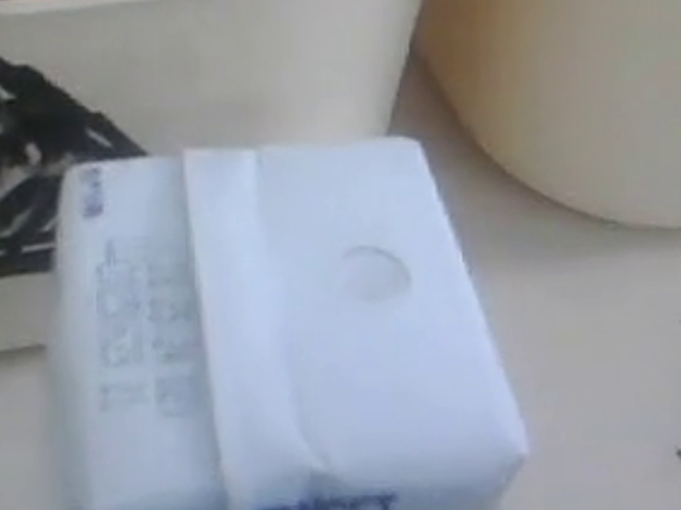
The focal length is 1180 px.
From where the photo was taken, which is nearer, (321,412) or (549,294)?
(321,412)

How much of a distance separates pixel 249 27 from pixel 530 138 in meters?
0.102

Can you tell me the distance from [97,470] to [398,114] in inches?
7.89

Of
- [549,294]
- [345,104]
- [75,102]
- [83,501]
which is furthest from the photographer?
[549,294]

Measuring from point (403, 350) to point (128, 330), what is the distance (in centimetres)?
2.7

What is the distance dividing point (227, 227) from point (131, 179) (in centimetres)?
1.5

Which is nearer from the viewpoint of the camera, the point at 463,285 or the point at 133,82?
the point at 463,285

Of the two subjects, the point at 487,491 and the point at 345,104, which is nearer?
the point at 487,491

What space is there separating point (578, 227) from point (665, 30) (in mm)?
63

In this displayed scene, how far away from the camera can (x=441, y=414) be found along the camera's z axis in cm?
11.2

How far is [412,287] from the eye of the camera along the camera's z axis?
0.402 feet

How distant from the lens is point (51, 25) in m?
0.170

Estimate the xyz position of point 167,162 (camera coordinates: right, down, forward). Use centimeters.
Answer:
(-2.0, -1.1, 13.5)

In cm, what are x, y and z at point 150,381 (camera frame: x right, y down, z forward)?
(-1.8, 1.2, 11.4)

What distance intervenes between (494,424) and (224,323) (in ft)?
0.091

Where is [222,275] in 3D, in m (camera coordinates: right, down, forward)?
(-0.012, 0.002, 0.122)

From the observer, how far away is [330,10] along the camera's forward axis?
189 mm

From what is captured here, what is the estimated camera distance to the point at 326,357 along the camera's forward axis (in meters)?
0.116

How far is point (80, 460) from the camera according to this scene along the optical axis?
110 millimetres

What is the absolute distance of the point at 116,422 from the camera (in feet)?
0.365

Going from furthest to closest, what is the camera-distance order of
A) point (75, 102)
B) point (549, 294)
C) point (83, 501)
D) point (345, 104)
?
point (549, 294)
point (345, 104)
point (75, 102)
point (83, 501)

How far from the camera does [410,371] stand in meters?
0.115

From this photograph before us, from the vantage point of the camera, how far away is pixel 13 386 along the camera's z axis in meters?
0.236
